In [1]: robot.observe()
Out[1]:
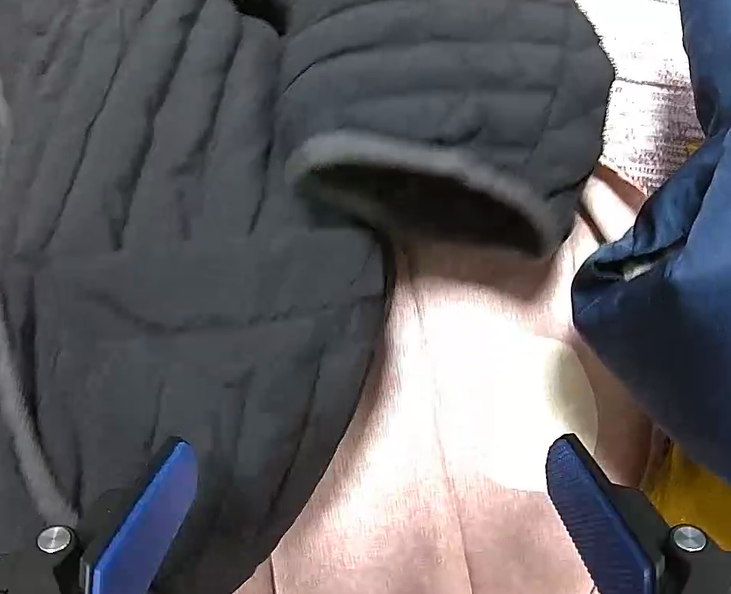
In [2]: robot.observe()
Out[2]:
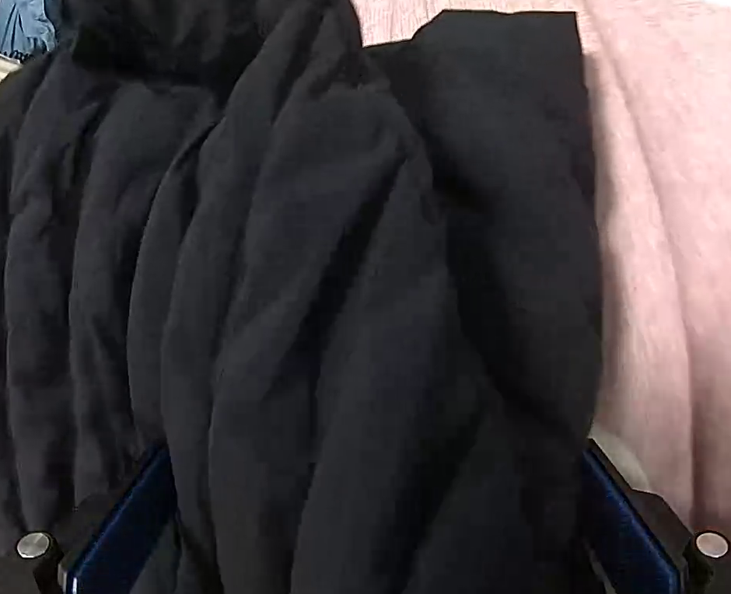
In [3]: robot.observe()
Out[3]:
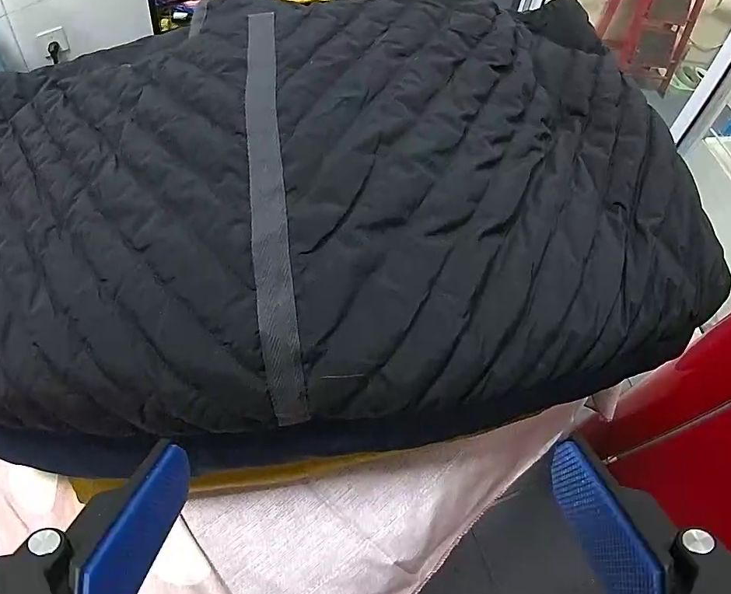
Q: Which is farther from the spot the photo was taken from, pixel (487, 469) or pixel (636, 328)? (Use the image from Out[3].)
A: Pixel (487, 469)
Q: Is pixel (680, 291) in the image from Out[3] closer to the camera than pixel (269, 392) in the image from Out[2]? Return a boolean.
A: False
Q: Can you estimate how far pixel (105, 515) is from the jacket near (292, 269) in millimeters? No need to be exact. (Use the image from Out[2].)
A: Roughly 61 millimetres
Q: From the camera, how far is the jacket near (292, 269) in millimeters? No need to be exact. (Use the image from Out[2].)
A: Roughly 87 millimetres
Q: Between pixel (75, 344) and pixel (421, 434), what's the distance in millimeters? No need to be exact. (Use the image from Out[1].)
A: Roughly 151 millimetres
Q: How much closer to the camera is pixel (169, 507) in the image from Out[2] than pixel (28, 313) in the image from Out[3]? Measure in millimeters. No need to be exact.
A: 91 millimetres
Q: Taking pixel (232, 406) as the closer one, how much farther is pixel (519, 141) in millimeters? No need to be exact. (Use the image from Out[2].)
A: Roughly 22 millimetres
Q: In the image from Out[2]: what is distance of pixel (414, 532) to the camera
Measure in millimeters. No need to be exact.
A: Roughly 74 millimetres
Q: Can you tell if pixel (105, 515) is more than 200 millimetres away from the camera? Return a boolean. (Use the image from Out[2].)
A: False
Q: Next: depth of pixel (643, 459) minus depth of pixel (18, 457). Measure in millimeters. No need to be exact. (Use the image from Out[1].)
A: Roughly 53 millimetres
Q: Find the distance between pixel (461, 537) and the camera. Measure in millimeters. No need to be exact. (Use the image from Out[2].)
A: Roughly 73 millimetres
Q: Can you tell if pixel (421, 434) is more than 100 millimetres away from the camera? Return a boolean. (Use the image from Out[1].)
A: True
